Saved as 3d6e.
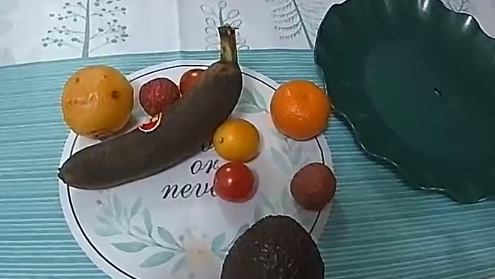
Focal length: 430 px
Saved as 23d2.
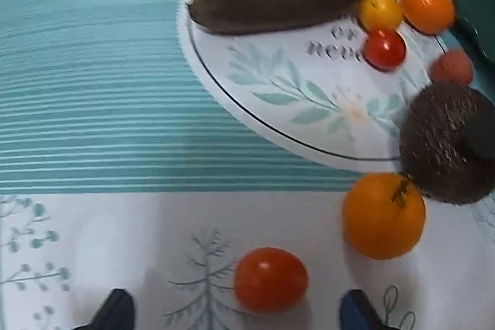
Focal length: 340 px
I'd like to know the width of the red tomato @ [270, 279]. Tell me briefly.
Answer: Looks like 0.029 metres.
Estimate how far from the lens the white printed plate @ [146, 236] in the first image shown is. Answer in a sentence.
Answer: The depth is 0.288 metres.
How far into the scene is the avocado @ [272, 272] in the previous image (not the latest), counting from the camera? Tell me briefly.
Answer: About 0.222 metres.
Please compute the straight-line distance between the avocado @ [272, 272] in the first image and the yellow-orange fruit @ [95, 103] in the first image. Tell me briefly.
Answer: About 0.162 metres apart.
